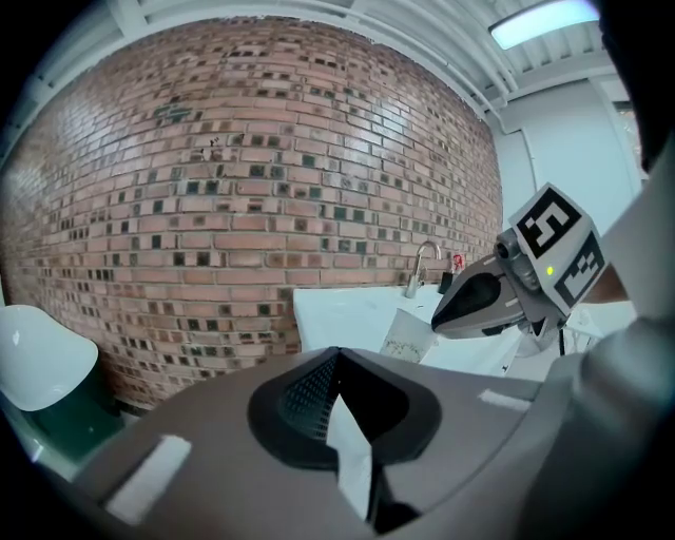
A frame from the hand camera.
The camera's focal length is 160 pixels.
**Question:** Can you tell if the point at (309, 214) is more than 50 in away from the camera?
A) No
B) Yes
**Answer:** A

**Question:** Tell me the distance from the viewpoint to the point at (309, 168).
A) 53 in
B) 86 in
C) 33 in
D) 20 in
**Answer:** D

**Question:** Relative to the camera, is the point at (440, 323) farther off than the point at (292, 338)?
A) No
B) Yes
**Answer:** A

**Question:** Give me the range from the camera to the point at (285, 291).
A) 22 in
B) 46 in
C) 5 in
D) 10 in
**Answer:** A

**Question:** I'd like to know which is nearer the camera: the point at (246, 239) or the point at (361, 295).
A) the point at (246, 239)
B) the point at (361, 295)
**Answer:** A

